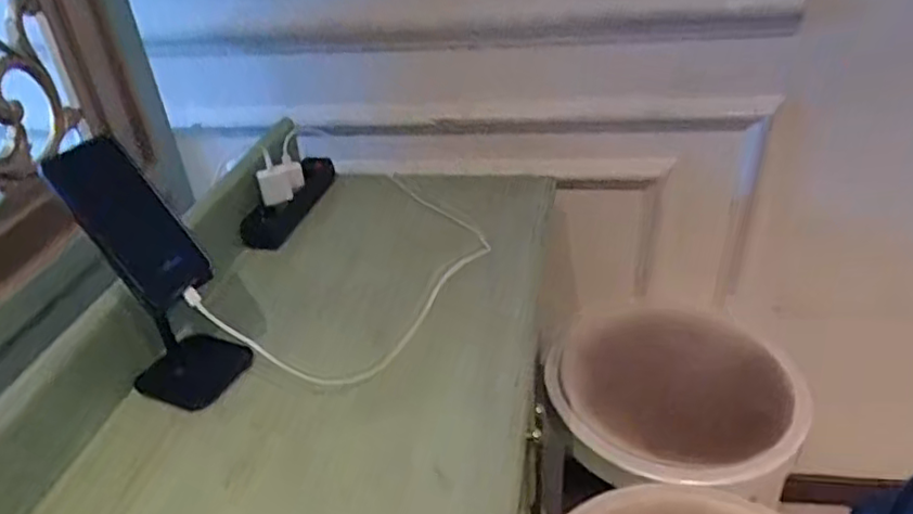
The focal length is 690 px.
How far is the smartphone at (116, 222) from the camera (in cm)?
64.5
